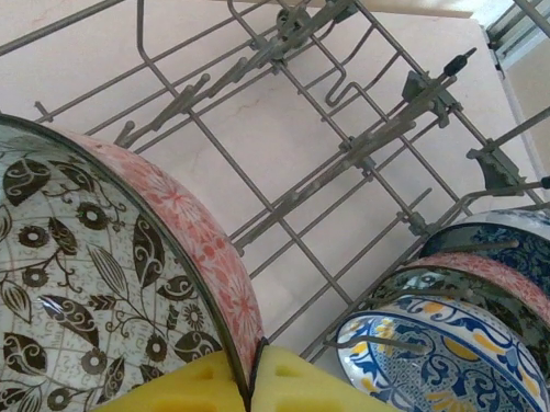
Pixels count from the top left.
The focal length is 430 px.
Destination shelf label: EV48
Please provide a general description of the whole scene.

A yellow gripper is positioned at the rim of a large bowl with a pink patterned exterior and a floral interior. A grey wire dish rack extends across the view above a pale surface. Several other patterned bowls stand together in the rack on the right.

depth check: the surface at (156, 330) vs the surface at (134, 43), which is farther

surface at (134, 43)

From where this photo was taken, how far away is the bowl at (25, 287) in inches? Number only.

5.4

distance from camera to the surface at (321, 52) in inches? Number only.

16.2

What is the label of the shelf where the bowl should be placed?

Shelf EV48

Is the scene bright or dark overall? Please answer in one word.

Bright

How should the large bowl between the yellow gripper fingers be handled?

It should be held securely by its rim and moved slowly so that it does not strike the wire rack.

